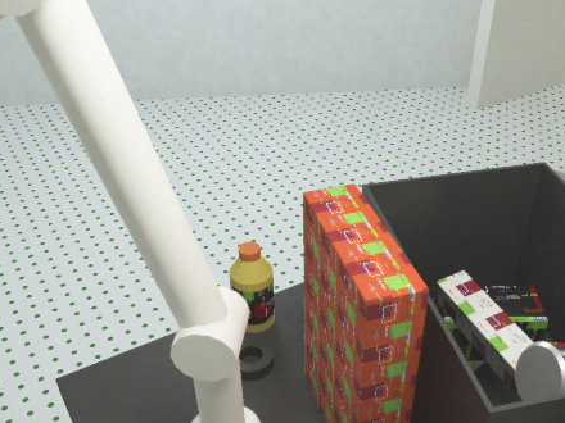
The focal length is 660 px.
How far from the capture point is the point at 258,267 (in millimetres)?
893

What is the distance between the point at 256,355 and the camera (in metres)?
0.900

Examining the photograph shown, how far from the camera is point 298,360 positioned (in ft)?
2.923

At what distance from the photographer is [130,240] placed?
2447 mm

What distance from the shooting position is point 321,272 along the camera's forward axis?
69.2 centimetres

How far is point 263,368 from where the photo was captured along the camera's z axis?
2.817ft

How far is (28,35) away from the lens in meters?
0.490
